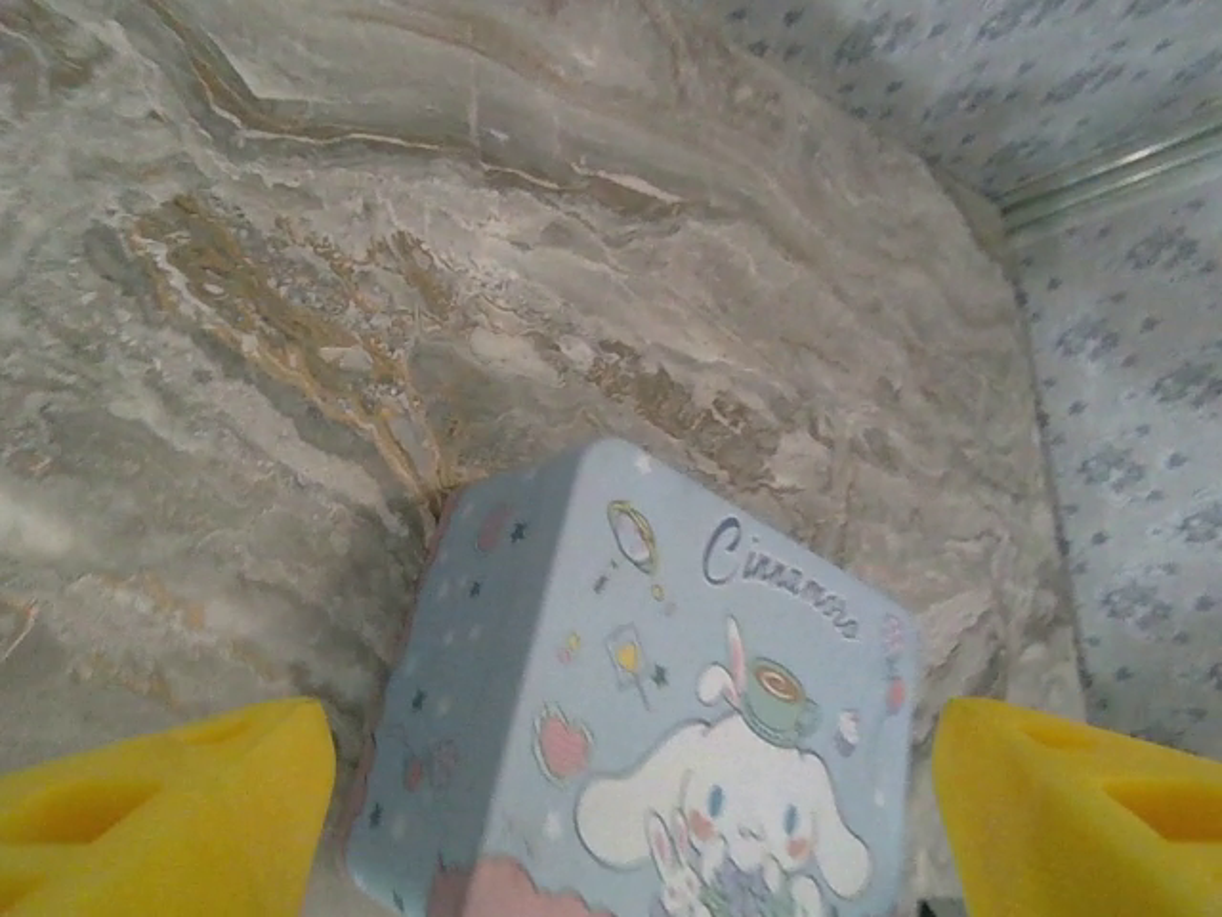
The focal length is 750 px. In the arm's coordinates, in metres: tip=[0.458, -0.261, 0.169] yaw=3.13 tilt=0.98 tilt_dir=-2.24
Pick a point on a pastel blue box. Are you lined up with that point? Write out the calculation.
Pastel blue box: at (631, 709)
Spot straight below the gripper: (259, 701)
Offset right in the image: about 0.067 m
Offset up in the image: about -0.001 m
Image right, in the arm's axes = (cos(yaw), sin(yaw)) = (cos(3.13), sin(3.13)) = (-1.000, 0.012)
Image up, in the arm's axes = (-sin(yaw), cos(yaw)) = (-0.012, -1.000)
Move = offset right * image right + offset up * image up = 0.067 * (-1.000, 0.012) + (-0.001) * (-0.012, -1.000) = (-0.067, 0.002) m
Goal = tip + move = (0.458, -0.261) + (-0.067, 0.002) = (0.391, -0.259) m
Distance to move = sqrt((-0.067)^2 + 0.002^2) = 0.067 m
Lined up (within 0.02 m)? 0.067 >= 0.02, so no
